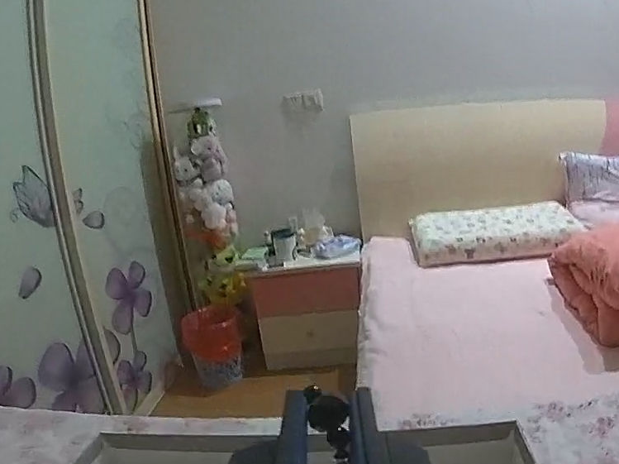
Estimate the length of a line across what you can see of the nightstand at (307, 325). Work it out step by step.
Physical size ≈ 47.0 cm
Endpoints: (301, 257), (311, 367)
Apparent size = sqrt((311 - 301)^2 + (367 - 257)^2) = 110 px
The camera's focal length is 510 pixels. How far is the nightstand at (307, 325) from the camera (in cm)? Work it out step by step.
Depth = focal length * physical size / apparent size = 510 * 47.0 / 110 = 217.9 cm
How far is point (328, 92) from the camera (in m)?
2.15
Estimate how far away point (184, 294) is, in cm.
241.6
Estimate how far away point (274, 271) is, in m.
2.04
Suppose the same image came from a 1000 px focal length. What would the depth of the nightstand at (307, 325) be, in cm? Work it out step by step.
Depth = focal length * physical size / apparent size = 1000 * 47.0 / 110 = 427.3 cm
